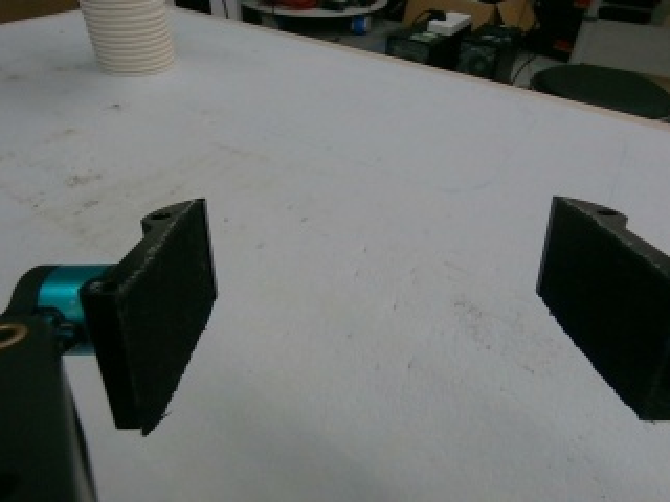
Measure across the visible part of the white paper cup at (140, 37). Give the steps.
Physical size ≈ 6.9 cm
Endpoints: (91, 37), (170, 37)
Size in the image = 170 - 91 = 79 px
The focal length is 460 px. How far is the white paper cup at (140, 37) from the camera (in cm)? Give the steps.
Depth = focal length × physical size / size in the image = 460 × 6.9 / 79 = 40.2 cm
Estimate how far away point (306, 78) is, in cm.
43.5
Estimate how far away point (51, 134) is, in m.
0.333
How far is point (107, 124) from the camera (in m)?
0.348
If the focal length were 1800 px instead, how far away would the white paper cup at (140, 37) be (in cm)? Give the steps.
Depth = focal length × physical size / size in the image = 1800 × 6.9 / 79 = 157.2 cm
